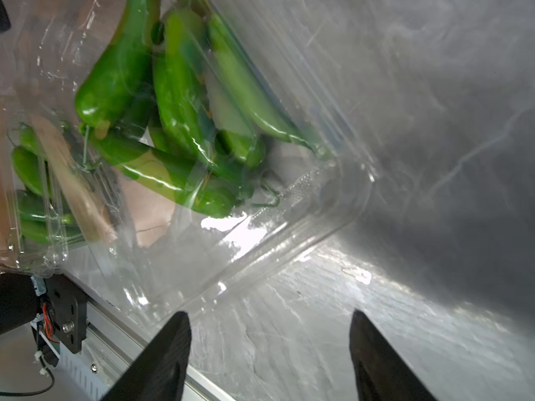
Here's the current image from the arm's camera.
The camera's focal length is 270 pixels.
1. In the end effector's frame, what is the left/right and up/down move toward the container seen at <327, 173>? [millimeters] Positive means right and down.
(32, -23)
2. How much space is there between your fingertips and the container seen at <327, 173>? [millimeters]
81
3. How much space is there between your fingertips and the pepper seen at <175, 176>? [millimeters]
95
